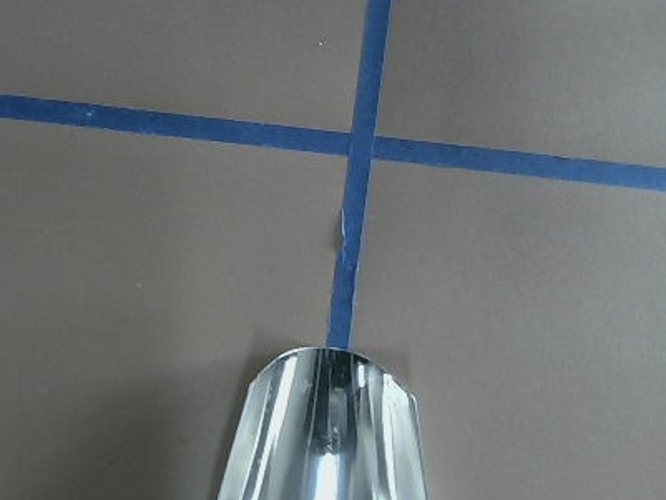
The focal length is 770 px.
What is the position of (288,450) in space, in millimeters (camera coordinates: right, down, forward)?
(-19, 84, 320)

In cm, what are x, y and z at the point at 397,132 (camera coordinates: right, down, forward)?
(2.8, -5.1, 33.8)

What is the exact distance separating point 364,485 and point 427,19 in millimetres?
201

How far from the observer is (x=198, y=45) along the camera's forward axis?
0.328 metres

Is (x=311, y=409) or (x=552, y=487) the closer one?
(x=311, y=409)

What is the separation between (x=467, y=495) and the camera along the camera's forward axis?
0.349 meters

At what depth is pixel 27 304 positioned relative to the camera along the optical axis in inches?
12.90

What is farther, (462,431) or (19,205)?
(462,431)

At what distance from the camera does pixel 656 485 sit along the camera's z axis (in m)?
0.356

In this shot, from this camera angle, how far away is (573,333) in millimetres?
349

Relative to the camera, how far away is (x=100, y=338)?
1.086 feet

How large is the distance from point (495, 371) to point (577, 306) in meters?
0.046

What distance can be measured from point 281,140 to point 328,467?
5.55 inches

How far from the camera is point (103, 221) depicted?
0.329 metres

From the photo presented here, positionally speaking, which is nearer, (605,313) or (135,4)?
(135,4)

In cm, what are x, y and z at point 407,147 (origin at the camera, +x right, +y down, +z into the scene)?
(3.2, -4.5, 33.8)

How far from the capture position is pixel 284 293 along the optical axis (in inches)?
13.27

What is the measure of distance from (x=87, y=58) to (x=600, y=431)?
11.00 inches

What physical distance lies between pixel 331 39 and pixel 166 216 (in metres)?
0.105

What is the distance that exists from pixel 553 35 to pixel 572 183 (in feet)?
0.212

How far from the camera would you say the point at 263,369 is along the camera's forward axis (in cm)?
32.5
